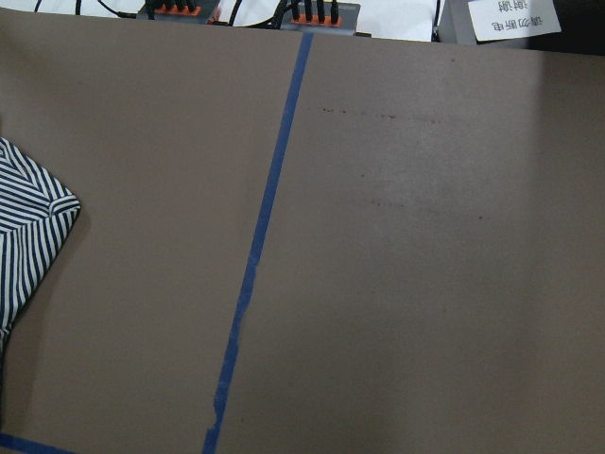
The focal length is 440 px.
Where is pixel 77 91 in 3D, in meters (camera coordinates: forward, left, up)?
(0.433, 0.224, 0.133)

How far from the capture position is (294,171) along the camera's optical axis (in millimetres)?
381

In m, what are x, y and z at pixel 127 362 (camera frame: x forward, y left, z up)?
(0.356, 0.144, -0.112)

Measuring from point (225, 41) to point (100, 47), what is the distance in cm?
13.1

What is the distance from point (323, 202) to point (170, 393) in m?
0.197

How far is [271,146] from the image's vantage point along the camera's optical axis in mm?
391

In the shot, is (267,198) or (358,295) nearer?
(358,295)

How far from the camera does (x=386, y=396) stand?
325 mm

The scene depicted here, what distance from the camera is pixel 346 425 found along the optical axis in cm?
32.3

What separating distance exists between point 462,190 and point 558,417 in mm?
179

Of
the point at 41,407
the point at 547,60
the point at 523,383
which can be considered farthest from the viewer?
the point at 547,60

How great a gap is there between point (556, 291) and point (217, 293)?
26.4 centimetres

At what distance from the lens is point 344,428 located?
32.3cm

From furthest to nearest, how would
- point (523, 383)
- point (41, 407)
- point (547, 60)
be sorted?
1. point (547, 60)
2. point (41, 407)
3. point (523, 383)

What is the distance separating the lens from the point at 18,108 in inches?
17.23

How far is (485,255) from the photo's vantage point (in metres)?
0.343

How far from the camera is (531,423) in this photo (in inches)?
12.16

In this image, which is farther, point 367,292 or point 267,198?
point 267,198

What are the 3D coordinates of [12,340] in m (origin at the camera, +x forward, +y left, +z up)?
(0.374, 0.250, -0.098)

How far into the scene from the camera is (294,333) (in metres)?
0.345

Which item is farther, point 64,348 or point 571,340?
point 64,348

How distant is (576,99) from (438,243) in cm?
17.2

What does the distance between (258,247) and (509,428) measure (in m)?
0.230
